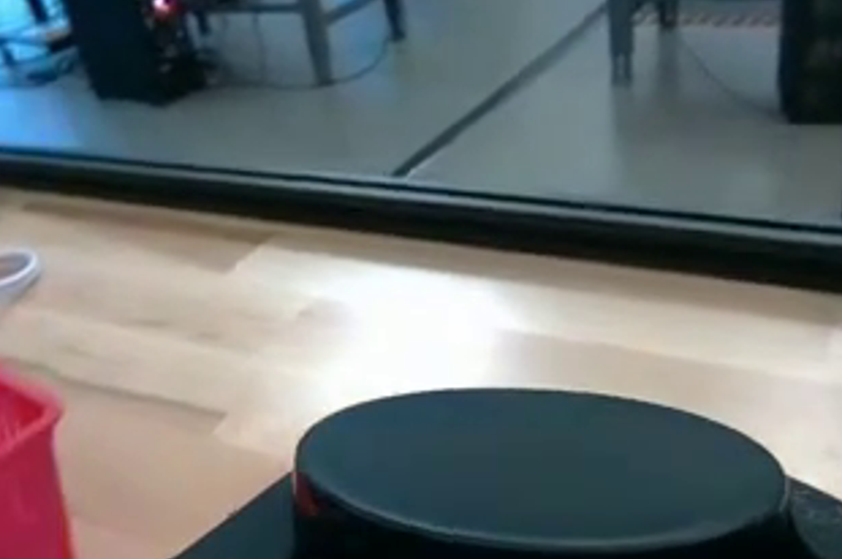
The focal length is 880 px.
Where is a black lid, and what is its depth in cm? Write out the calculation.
Pixel: (541, 487)
Endpoints: (305, 523), (786, 523)
Size in the image = 786 - 305 = 481 px
True size ≈ 4.4 cm
Depth = focal length × true size / size in the image = 880 × 4.4 / 481 = 8.0 cm
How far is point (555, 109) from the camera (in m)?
2.71
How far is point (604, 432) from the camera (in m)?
0.10
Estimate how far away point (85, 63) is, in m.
3.42
